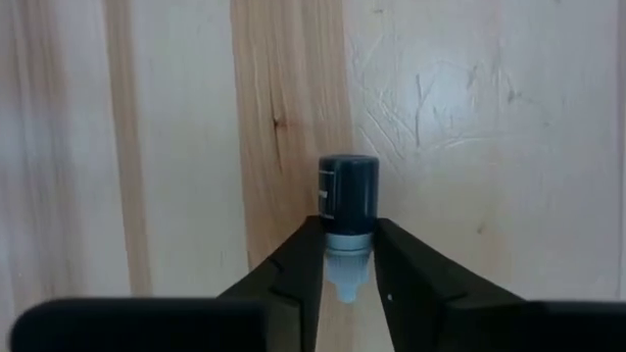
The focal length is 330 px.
[INFO] spatial distance point (x=499, y=211) to the small dark bottle near (x=347, y=192): 5.8 centimetres.
[INFO] depth reading for the small dark bottle near (x=347, y=192): 9.8 centimetres.
[INFO] point (x=355, y=219) observed depth: 10.0 centimetres.
